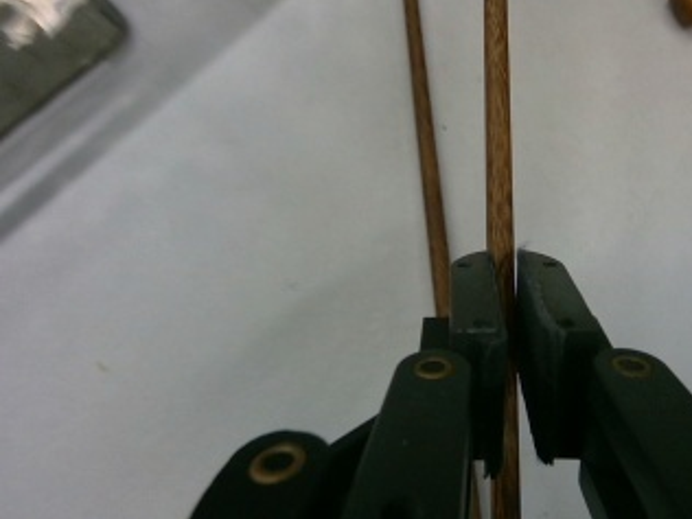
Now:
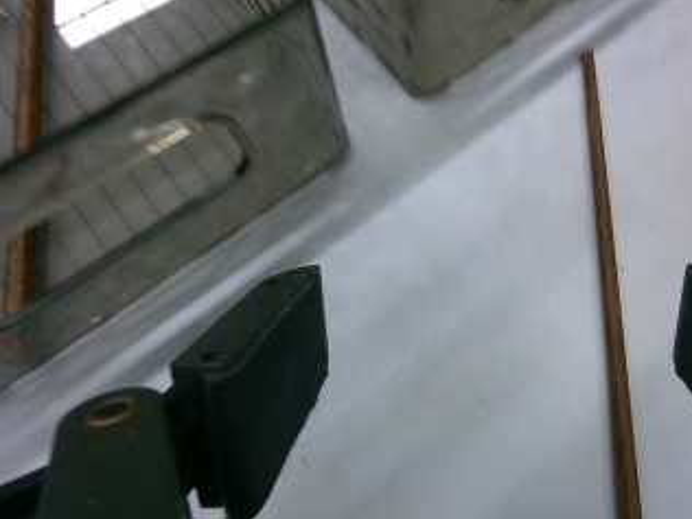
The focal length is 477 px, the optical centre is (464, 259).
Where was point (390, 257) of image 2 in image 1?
[185, 146]
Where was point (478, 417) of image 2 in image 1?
[288, 302]
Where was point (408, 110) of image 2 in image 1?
out of view
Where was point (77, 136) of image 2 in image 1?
out of view
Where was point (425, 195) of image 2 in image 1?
[220, 75]
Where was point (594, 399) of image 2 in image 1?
[416, 270]
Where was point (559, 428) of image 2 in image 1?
[378, 303]
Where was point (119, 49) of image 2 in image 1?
out of view
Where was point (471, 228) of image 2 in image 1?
[273, 104]
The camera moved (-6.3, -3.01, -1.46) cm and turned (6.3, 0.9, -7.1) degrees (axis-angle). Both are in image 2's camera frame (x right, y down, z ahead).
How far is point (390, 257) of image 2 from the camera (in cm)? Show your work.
Same point in image 1: (185, 146)
Lens distortion: small
Corrected for the turn = (185, 146) rotated by (-6.3, -0.9, 7.1) degrees = (194, 166)
Disparity in x = 194 - 390 = -196 px
Pixels from centre = 194 - 464 = -270 px
Depth = (focal length × move right - pixels from centre × move ahead) / disparity = (477 × (-6.3) - (-270) × (-1.46)) / (-196) = (-3005.1 - 394.2) / (-196) = -3399.3 / (-196) = 17.3 cm
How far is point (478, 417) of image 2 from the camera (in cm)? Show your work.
Same point in image 1: (288, 302)
Lens distortion: small
Corrected for the turn = (288, 302) rotated by (-6.3, -0.9, 7.1) degrees = (270, 333)
Disparity in x = 270 - 478 = -208 px
Pixels from centre = 270 - 464 = -194 px
Depth = (focal length × move right - pixels from centre × move ahead) / disparity = (477 × (-6.3) - (-194) × (-1.46)) / (-208) = (-3005.1 - 283.24) / (-208) = -3288.34 / (-208) = 15.8 cm
